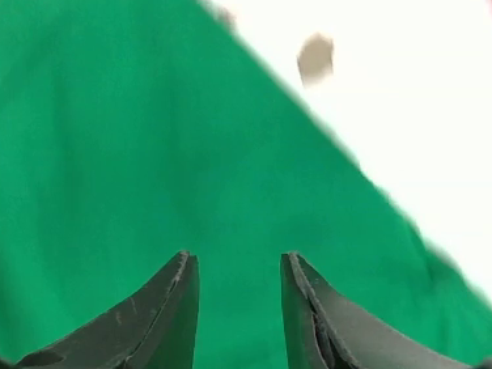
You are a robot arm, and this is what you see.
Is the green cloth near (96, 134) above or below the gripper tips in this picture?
above
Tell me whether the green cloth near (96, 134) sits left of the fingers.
yes
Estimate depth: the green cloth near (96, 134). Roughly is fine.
18 cm
